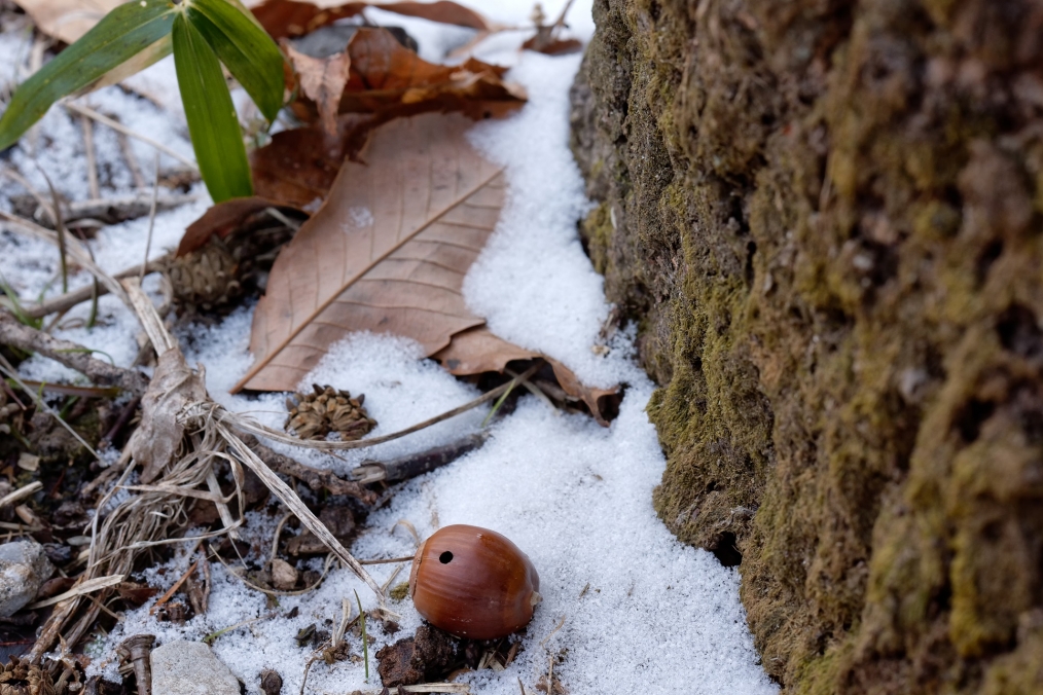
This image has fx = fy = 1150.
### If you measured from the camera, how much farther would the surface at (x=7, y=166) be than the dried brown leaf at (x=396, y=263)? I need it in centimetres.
3.7 centimetres

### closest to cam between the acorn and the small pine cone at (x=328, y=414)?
The acorn

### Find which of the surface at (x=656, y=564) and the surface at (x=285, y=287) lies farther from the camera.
The surface at (x=285, y=287)

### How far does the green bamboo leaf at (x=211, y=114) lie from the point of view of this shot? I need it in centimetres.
22.7 centimetres

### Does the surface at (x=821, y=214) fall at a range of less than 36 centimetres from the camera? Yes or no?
Yes

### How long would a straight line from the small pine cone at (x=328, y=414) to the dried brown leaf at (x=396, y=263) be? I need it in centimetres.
3.5 centimetres

